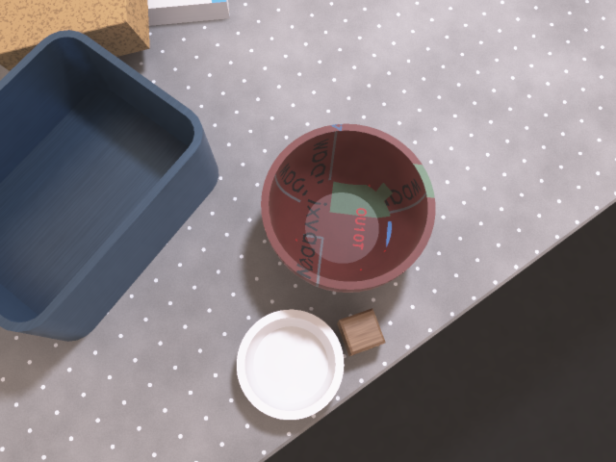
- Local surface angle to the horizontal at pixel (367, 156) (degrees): 71
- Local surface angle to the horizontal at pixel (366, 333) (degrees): 0
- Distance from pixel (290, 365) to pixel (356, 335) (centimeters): 5
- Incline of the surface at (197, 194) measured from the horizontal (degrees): 90
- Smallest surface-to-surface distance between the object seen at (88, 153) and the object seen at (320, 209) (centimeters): 4
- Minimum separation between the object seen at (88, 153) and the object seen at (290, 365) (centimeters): 8
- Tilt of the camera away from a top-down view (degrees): 16
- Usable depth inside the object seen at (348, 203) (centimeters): 5
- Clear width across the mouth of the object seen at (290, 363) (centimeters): 5
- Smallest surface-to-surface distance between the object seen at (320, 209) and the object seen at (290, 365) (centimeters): 2
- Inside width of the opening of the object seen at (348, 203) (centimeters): 9
